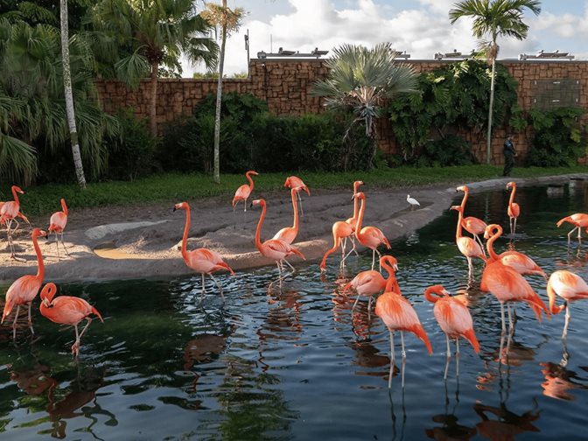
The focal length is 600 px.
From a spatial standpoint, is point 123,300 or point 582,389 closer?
point 582,389

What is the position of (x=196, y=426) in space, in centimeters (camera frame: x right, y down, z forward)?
(-73, 155, 452)

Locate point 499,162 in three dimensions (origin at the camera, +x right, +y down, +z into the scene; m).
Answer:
(8.77, -2.49, 26.04)

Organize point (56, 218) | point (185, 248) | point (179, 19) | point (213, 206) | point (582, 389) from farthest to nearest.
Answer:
point (179, 19)
point (213, 206)
point (56, 218)
point (185, 248)
point (582, 389)

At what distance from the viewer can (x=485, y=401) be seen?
15.9 ft

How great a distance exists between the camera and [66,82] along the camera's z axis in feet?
47.1

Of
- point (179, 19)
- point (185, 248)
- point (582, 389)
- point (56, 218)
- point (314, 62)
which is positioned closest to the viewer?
point (582, 389)

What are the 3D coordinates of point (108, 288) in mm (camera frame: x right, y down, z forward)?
(-2586, 948, 8379)

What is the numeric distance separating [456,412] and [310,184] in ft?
45.5

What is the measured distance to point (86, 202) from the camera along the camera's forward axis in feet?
48.0

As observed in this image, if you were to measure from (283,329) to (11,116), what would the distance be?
33.9 ft

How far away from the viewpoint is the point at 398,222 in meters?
12.4

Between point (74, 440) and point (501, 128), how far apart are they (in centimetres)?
2461

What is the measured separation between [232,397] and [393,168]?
64.0 feet

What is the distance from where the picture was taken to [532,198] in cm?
1726

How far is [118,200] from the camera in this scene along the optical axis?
15.0 m

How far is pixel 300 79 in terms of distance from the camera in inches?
924

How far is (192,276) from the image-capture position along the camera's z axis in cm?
900

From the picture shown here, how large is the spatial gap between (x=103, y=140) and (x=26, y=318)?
1073 centimetres

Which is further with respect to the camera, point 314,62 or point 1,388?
point 314,62

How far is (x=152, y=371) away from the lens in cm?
558

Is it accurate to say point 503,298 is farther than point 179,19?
No

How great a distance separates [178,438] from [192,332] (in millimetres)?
2287
